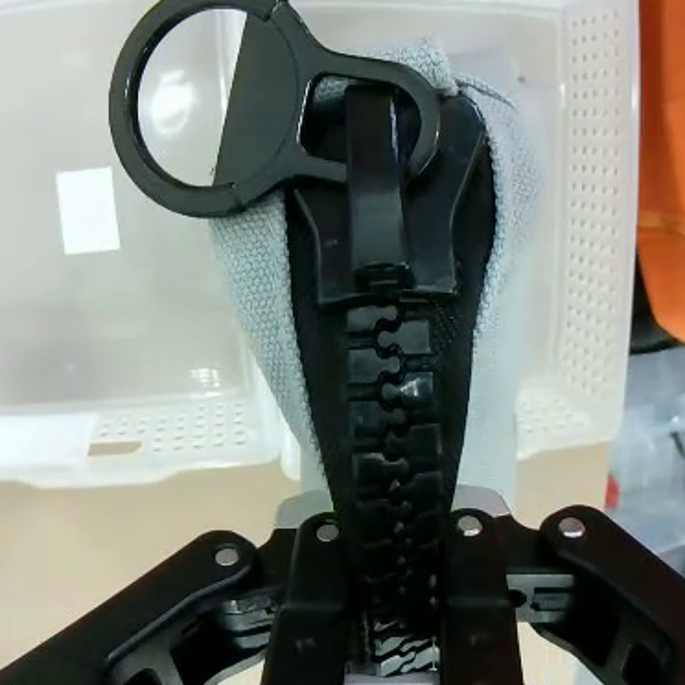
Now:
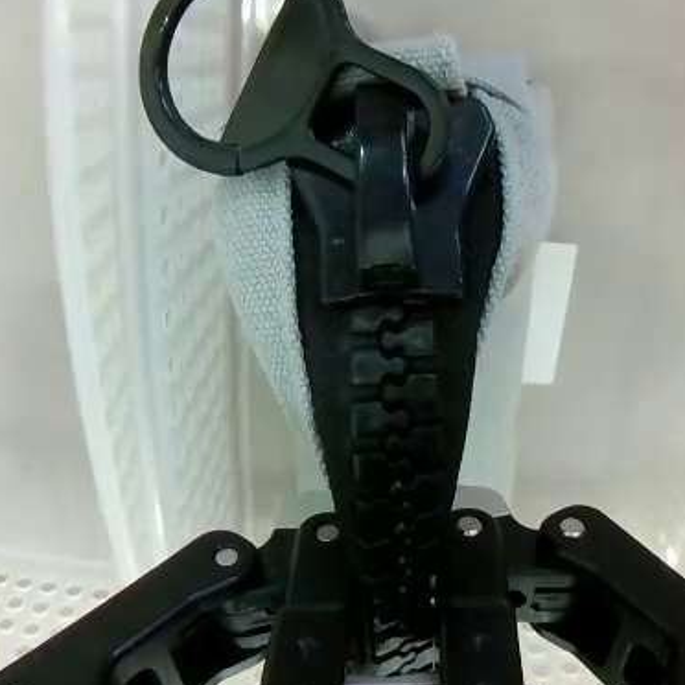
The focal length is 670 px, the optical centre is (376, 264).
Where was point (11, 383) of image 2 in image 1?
[151, 266]
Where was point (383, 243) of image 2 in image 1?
moved
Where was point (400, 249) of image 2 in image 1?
moved
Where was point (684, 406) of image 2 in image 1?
[530, 248]
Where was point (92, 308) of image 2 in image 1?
hidden
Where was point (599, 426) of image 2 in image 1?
hidden
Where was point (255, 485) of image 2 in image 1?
hidden
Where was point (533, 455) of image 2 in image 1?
hidden
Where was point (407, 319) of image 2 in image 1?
moved
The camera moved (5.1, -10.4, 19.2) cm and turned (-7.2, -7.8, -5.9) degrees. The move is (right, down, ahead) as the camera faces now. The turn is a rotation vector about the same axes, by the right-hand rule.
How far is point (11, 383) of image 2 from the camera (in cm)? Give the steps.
In image 1: (151, 266)
Lens distortion: too large to triangulate
Depth ~ 21.5 cm
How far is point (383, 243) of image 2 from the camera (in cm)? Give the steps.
In image 1: it moved, so can't triangulate
Depth ~ 9.4 cm
